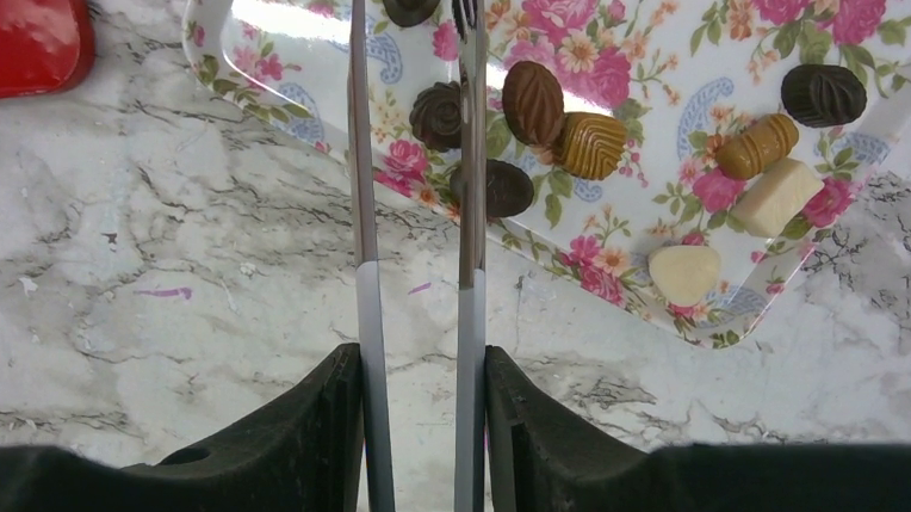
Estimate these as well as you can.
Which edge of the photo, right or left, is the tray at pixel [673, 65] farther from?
left
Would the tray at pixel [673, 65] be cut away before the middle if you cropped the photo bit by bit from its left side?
no
